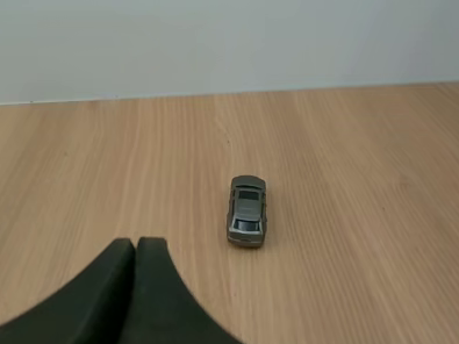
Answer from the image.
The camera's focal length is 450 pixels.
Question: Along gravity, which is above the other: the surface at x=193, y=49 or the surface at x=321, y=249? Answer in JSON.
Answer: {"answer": "surface at x=193, y=49"}

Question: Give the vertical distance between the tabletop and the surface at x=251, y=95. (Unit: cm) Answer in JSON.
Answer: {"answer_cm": 0.0}

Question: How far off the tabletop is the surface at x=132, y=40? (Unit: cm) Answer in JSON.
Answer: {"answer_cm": 6.3}

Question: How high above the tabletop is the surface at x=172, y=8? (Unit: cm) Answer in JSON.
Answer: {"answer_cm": 9.3}

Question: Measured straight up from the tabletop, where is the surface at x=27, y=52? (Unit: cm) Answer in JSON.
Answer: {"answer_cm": 5.7}

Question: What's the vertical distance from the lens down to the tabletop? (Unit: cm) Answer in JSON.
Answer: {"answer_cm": 22.5}

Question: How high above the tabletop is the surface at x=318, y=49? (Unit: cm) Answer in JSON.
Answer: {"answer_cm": 4.3}

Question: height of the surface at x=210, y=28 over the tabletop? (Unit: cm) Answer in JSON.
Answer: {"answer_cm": 7.1}

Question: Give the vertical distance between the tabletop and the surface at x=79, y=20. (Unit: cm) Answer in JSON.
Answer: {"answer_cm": 8.7}

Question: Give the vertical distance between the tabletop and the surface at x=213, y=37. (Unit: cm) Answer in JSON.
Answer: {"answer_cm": 6.1}

